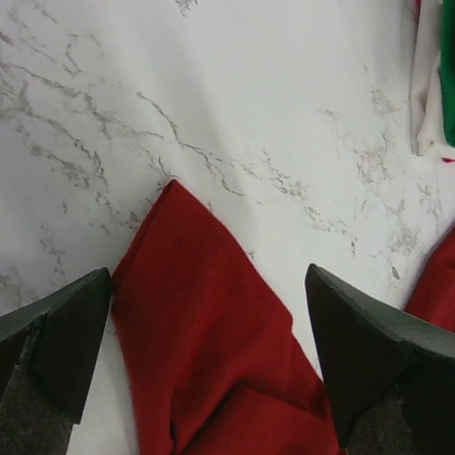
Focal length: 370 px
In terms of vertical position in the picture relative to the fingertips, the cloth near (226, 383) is further down.
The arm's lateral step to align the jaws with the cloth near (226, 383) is 0.010 metres right.
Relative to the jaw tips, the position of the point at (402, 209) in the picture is higher.
